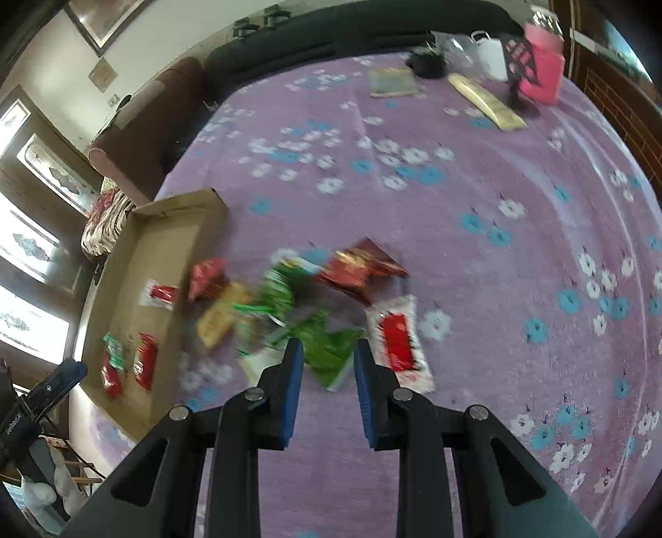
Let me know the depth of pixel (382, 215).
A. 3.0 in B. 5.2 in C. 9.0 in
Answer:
C.
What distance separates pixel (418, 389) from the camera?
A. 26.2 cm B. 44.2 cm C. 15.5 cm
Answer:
C.
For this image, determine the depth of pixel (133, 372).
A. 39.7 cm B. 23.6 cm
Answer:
B.
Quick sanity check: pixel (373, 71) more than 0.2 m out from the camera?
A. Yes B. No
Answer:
A.
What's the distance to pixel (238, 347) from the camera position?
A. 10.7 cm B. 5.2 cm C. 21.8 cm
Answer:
C.
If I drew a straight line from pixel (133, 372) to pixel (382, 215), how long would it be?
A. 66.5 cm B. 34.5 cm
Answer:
B.
